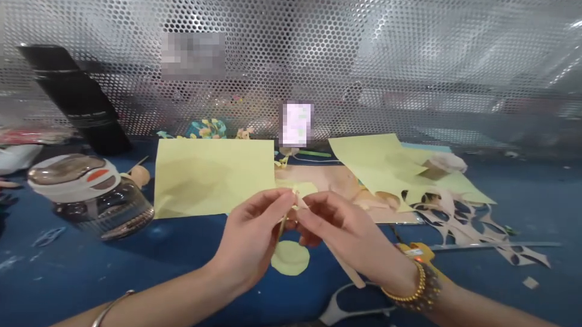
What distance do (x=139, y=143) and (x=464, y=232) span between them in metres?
0.833

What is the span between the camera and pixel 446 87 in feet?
1.596

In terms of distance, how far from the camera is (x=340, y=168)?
0.526 metres

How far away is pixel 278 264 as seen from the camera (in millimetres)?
289

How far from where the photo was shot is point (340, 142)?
54.9cm

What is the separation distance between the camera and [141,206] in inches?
12.27

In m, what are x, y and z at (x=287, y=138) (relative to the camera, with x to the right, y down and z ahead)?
(-0.010, -0.092, 0.519)

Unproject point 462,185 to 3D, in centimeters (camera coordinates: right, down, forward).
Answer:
(40.3, 6.7, 47.2)

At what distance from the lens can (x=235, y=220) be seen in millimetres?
202

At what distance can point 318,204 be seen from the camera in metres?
0.232

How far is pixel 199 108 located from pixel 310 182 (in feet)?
1.362

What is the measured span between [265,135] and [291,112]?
11.0 cm

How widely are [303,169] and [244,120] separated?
0.248 m

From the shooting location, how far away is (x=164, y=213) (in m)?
0.340

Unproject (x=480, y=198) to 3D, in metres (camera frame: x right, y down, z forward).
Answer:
(0.415, 0.100, 0.444)

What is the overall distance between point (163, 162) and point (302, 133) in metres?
0.330

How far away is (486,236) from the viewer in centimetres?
37.2
